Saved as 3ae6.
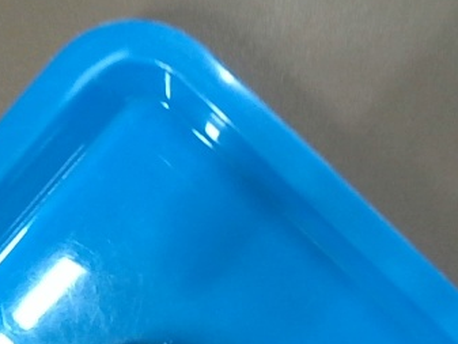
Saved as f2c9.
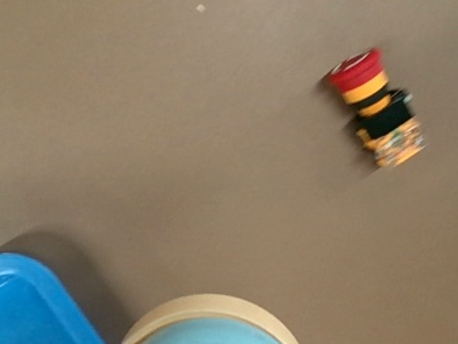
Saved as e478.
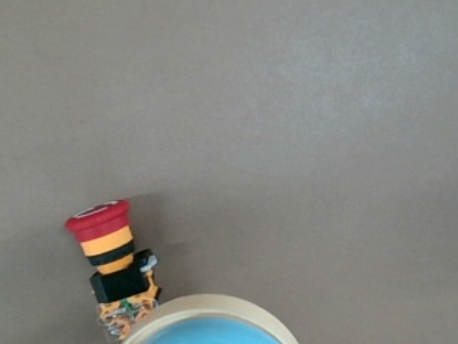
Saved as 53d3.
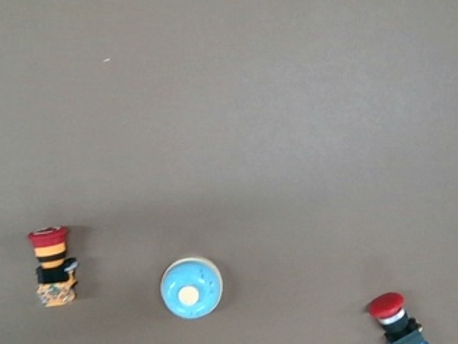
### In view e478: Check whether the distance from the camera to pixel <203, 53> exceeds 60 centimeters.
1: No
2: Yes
1

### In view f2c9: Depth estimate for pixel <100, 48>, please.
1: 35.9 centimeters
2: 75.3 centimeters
1

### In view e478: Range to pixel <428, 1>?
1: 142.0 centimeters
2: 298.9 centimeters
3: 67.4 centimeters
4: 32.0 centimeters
4

